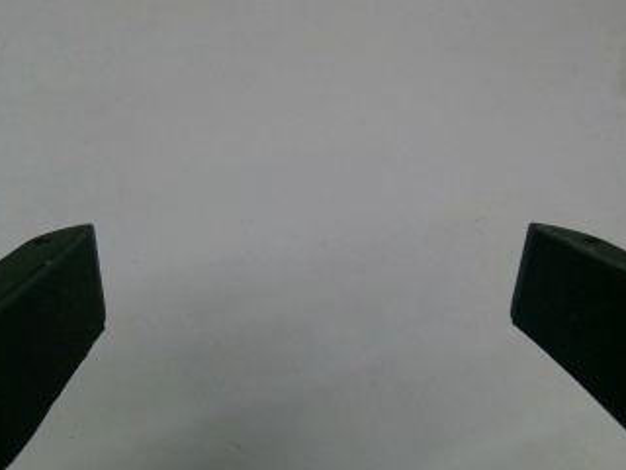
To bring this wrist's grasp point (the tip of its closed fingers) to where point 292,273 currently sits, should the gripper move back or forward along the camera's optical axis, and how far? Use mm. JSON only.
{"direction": "forward", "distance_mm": 62}

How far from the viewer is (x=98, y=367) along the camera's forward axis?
0.468 ft

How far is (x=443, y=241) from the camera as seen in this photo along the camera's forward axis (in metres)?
0.194

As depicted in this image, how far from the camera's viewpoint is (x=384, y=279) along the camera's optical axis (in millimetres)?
179

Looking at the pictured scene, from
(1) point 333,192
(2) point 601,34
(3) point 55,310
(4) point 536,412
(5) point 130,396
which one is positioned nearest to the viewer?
(3) point 55,310

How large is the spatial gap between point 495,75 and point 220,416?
0.251 metres

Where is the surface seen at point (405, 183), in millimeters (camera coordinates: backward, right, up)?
(-211, 45, 25)

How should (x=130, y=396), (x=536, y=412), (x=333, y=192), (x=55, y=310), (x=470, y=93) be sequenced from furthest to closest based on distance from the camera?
(x=470, y=93), (x=333, y=192), (x=536, y=412), (x=130, y=396), (x=55, y=310)

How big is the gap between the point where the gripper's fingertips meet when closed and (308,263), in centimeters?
6.7

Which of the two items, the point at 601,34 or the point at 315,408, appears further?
the point at 601,34

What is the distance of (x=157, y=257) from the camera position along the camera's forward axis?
169mm

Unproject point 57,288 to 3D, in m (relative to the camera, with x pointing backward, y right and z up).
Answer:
(-0.070, -0.044, -0.009)

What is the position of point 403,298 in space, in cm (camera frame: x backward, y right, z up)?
(-17.6, 3.6, -2.6)

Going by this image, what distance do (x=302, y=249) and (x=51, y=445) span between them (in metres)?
0.112

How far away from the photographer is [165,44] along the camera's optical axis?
0.244m

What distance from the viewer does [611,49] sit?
0.305 metres

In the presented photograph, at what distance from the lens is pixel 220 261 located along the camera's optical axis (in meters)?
0.172

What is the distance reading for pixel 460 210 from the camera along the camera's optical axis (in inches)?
8.10

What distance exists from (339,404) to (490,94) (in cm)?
20.2

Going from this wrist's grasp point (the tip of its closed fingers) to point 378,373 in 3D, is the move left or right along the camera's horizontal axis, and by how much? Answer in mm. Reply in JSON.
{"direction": "right", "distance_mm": 23}

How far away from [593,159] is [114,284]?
249 millimetres

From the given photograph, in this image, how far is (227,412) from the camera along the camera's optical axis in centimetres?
14.2

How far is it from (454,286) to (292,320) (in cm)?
7.1

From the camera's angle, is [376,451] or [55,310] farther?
[376,451]

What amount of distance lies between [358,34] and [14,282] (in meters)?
0.263

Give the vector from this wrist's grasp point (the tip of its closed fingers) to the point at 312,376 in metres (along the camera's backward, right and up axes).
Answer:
(-0.041, -0.002, -0.049)

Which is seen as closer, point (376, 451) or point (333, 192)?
point (376, 451)
